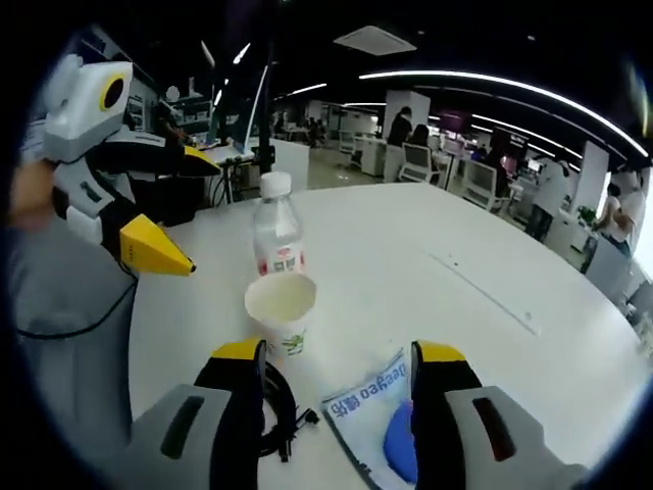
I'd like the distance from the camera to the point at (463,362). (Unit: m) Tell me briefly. Depth: 0.071 meters.
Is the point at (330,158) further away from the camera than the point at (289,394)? yes
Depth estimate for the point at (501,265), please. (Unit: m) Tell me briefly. I'd say 0.415 meters.
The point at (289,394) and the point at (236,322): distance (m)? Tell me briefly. My estimate is 0.127 meters.
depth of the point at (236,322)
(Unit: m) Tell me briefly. I'd estimate 0.250 meters.
